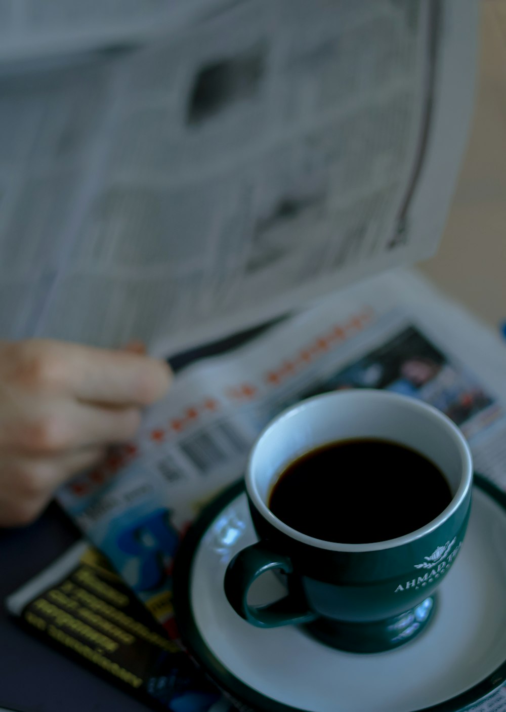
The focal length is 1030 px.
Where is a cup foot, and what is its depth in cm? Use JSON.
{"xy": [374, 630], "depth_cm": 41.0}
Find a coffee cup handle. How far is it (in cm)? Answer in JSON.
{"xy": [250, 574], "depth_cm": 38.9}
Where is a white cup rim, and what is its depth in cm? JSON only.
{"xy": [379, 544], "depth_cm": 38.0}
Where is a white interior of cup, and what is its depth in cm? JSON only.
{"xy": [353, 426], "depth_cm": 45.9}
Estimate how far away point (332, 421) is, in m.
0.457
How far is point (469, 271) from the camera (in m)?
0.599
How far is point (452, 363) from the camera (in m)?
0.548
